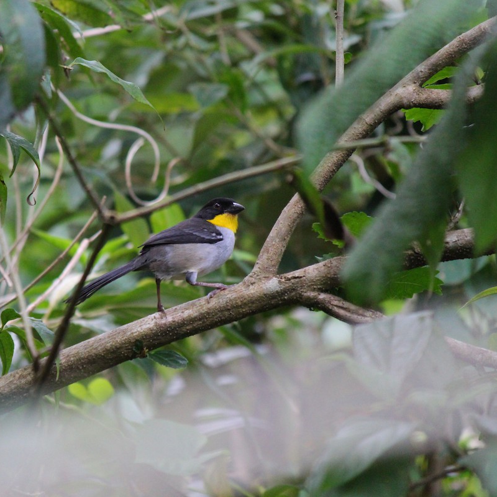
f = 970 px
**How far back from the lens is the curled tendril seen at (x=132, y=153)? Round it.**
Looks like 100 cm.

